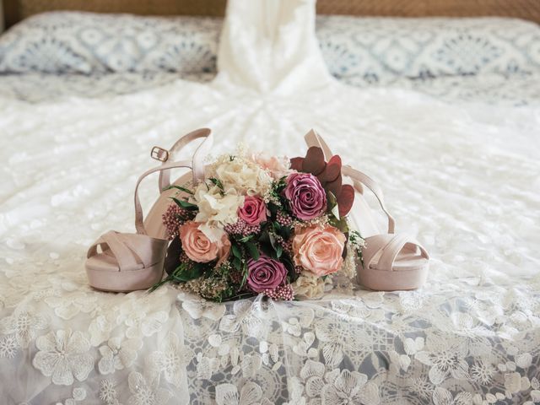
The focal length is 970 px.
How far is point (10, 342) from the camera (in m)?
1.115
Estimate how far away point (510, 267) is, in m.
1.317
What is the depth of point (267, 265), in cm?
116.9
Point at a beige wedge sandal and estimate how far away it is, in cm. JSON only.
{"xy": [149, 236], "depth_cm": 123.1}
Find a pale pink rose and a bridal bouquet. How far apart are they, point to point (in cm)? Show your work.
Pale pink rose: pixel (319, 249), depth ~ 116.1 cm
Bridal bouquet: pixel (261, 228), depth ~ 117.9 cm
Gap across the image ~ 7.3 cm
Depth gap = 117.9 - 116.1 = 1.8 cm
Distance = sqrt(gap across the image**2 + depth gap**2) = sqrt(7.3**2 + 1.8**2) = 7.5 cm
